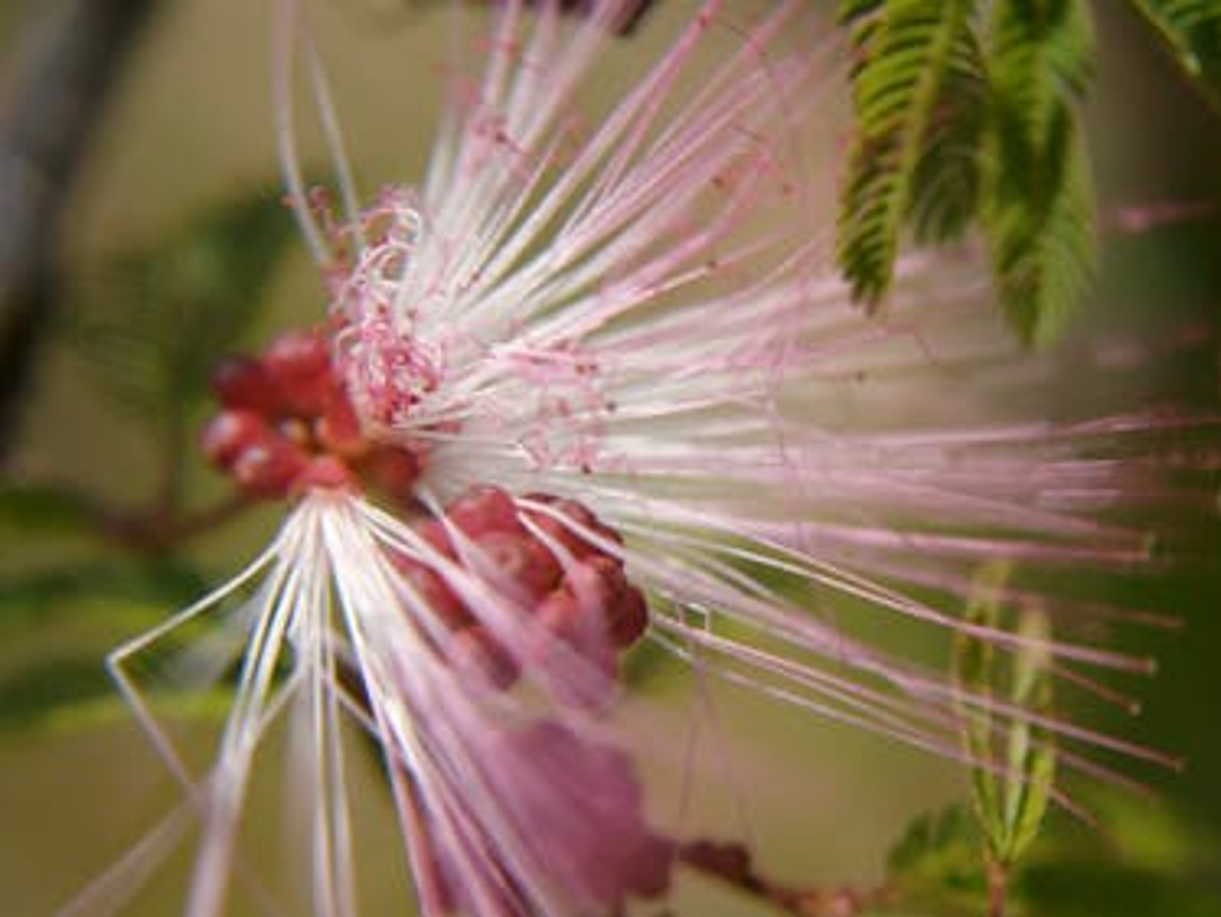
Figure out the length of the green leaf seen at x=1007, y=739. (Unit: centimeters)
I'd guess 1.0 centimeters.

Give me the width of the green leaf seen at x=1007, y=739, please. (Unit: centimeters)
Something like 0.3 centimeters.

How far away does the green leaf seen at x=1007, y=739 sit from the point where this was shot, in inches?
I'd estimate 3.9 inches.

